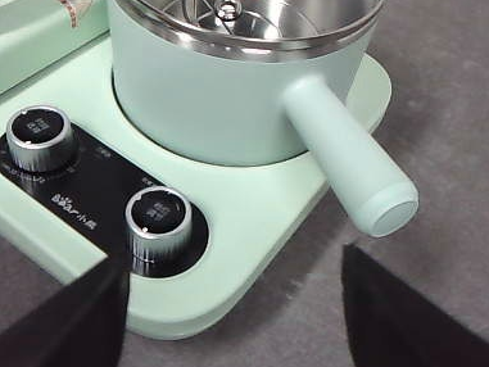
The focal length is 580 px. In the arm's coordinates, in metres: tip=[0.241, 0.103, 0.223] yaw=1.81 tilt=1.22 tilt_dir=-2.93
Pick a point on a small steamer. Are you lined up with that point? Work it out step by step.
Small steamer: at (227, 78)
Spot straight below the gripper: below the image
Gap right in the image ≈ 0.001 m
Gap up in the image ≈ 0.158 m
Image right, in the arm's axes = (cos(yaw), sin(yaw)) = (cos(1.81), sin(1.81)) = (-0.237, 0.972)
Image up, in the arm's axes = (-sin(yaw), cos(yaw)) = (-0.972, -0.237)
Move = gap right × image right + gap up × image up = 0.001 × (-0.237, 0.972) + 0.158 × (-0.972, -0.237) = (-0.154, -0.036) m
New position = tip + move = (0.241, 0.103) + (-0.154, -0.036) = (0.087, 0.067) m
Distance to move = √((-0.154)² + (-0.036)²) = 0.158 m
Lined up (within 0.02 m)? 0.158 ≥ 0.02, so no
